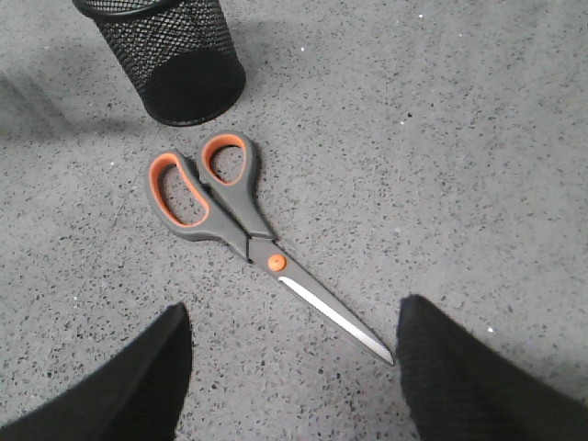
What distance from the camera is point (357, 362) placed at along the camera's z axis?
0.228m

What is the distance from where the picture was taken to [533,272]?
0.775ft

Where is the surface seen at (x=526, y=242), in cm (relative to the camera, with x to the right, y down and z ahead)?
(12.4, 1.7, 24.5)

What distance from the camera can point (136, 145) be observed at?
1.105 feet

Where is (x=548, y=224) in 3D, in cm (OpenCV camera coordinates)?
(13.7, 0.7, 24.9)

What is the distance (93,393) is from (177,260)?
0.207 m

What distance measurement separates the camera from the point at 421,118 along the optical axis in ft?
0.998

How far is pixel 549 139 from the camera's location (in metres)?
0.277

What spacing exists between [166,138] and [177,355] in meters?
0.262

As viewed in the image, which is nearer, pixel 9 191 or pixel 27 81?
pixel 9 191

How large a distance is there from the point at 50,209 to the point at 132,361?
0.899 ft

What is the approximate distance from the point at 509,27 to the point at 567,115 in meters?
0.093

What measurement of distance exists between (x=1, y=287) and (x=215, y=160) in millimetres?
158

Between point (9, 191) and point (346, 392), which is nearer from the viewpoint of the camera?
point (346, 392)

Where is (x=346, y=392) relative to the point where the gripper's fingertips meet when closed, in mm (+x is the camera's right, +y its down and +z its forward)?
(23, 57, 104)

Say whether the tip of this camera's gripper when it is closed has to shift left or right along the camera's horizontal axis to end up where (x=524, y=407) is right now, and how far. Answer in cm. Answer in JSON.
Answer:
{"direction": "right", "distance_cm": 3.3}

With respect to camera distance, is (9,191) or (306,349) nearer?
(306,349)

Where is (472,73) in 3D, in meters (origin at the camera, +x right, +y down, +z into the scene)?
(0.123, -0.097, 0.318)

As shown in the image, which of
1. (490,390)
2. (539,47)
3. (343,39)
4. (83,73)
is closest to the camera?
(490,390)

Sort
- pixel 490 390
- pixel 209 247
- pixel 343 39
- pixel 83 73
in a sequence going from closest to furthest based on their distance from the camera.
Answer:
pixel 490 390, pixel 209 247, pixel 343 39, pixel 83 73

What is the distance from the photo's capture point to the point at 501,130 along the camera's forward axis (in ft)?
0.942

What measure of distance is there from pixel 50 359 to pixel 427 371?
0.239 m

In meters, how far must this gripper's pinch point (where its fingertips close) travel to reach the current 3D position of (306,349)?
0.125

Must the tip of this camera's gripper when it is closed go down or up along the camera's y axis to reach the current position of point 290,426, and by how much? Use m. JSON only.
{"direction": "down", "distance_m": 0.072}

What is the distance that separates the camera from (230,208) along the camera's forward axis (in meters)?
0.280

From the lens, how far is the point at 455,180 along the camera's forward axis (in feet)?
0.896

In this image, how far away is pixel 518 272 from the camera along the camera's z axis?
238mm
